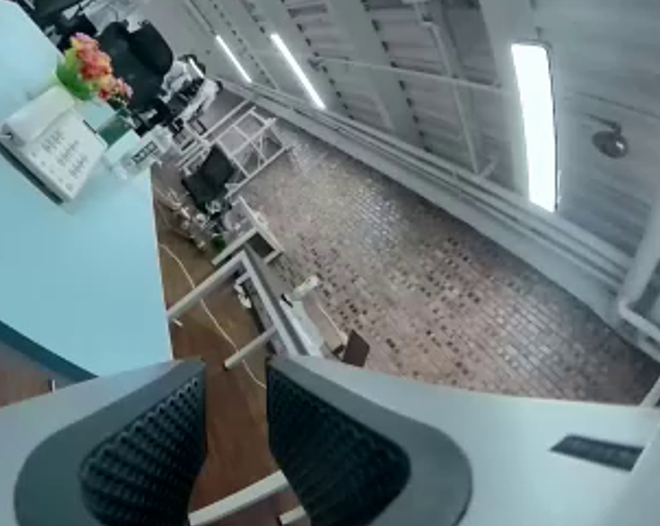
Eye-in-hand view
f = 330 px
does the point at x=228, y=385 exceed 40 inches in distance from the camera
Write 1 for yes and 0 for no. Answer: 1
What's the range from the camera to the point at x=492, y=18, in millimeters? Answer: 1593 millimeters.
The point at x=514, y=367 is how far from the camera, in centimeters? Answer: 270.9 centimeters.
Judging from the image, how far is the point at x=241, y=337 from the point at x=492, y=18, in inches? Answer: 124.2 inches.
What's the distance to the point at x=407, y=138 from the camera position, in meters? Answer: 4.047 meters.
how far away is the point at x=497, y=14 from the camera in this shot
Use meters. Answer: 1.548 meters.
